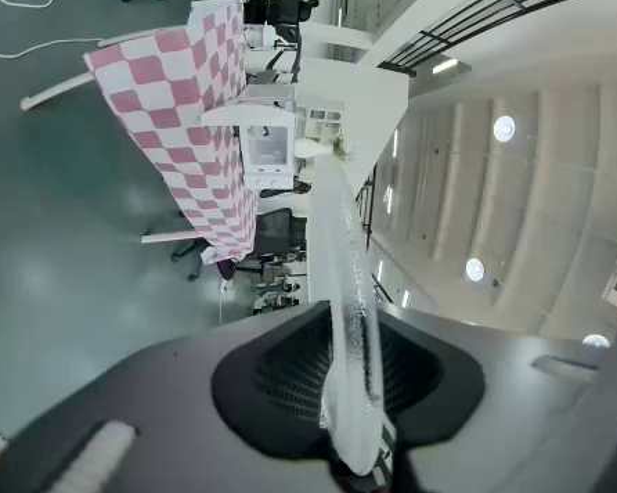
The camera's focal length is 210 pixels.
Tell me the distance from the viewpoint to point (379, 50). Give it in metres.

2.272 m or so.

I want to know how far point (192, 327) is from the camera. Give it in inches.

87.7 in, roughly.

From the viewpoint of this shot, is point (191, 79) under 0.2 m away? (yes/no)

no

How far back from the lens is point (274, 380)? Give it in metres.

The camera is 0.080 m from point (274, 380).

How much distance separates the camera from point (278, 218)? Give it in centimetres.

I'd estimate 224.5 cm.

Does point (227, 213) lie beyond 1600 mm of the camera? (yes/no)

no

